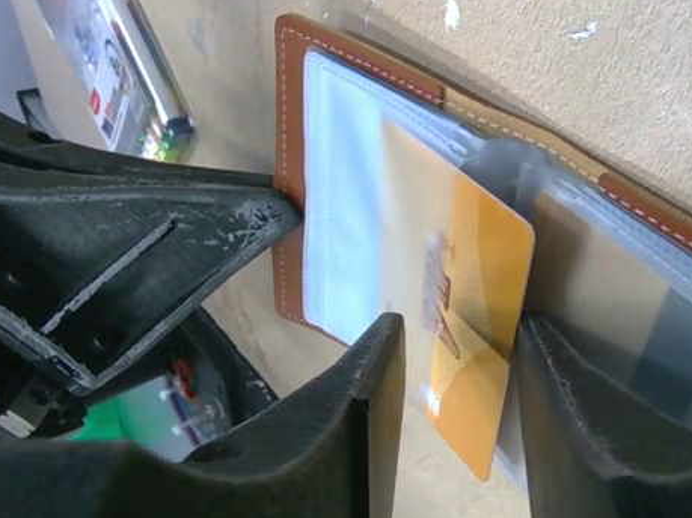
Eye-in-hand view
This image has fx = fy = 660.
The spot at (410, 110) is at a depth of 15 cm.
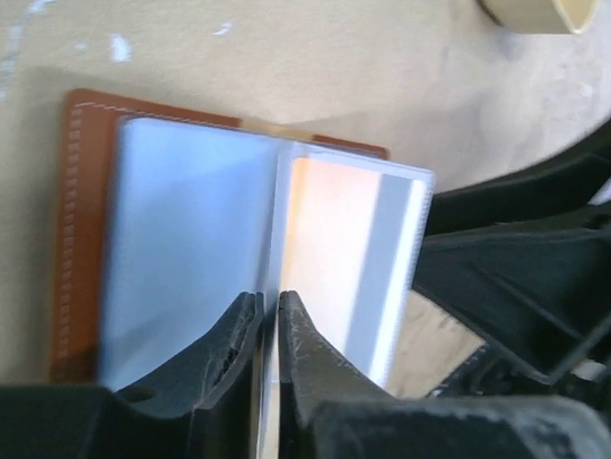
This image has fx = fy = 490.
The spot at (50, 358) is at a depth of 13 cm.
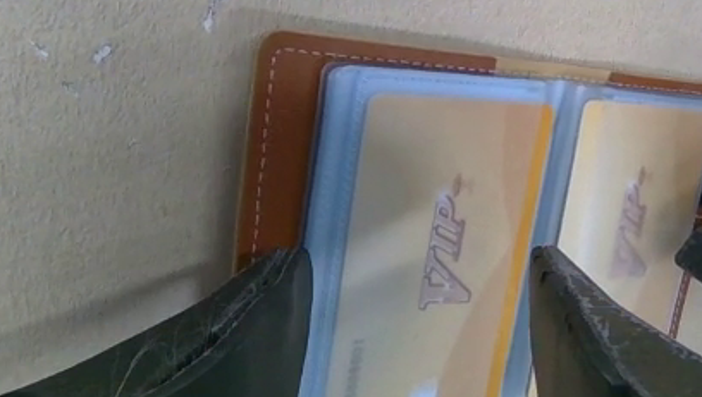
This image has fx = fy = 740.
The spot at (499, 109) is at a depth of 17 cm.
